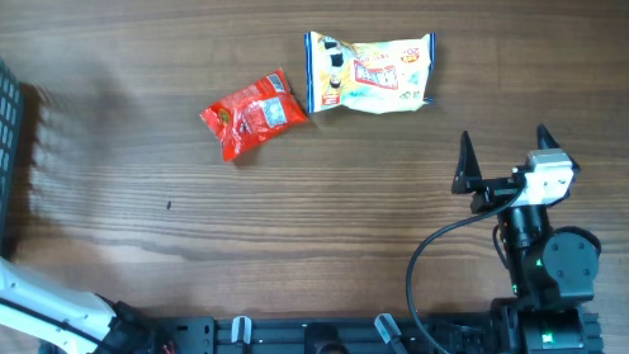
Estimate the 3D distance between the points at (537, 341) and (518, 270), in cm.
7.9
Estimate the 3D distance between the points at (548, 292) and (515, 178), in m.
0.139
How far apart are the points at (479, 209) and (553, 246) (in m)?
0.137
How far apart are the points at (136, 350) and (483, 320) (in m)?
0.441
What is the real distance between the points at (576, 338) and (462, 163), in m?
0.235
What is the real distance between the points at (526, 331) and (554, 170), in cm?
20.3
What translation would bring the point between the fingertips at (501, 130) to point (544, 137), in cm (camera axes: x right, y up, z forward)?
4.9, -1.0, -1.5
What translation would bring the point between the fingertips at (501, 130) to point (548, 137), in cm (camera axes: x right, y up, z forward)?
5.1, -0.9, -2.2
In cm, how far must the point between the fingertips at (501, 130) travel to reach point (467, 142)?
5.7
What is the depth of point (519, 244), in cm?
67.2
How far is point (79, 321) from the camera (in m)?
0.637
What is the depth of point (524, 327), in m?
0.633
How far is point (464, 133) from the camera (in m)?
0.739
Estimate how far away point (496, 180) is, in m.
0.688
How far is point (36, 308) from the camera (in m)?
0.589
